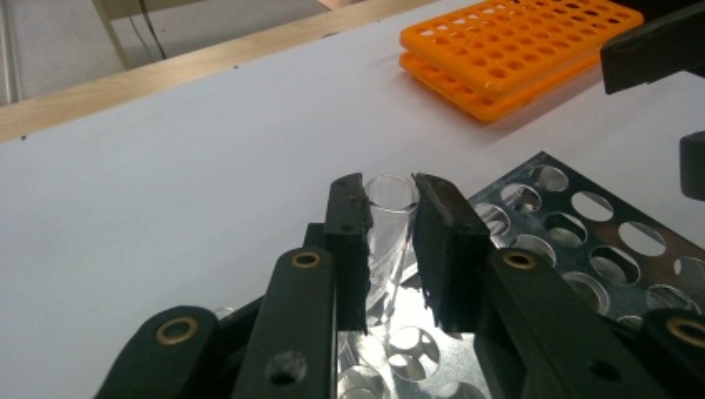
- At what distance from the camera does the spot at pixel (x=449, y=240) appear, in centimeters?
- roughly 7.7 cm
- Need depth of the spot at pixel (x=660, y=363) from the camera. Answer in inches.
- roughly 2.2 in
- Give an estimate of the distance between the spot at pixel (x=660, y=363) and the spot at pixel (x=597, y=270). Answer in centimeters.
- roughly 10.8 cm
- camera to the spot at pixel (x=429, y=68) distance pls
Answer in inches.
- roughly 13.8 in
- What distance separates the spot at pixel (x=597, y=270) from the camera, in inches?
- roughly 5.8 in
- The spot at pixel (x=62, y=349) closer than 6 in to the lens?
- no
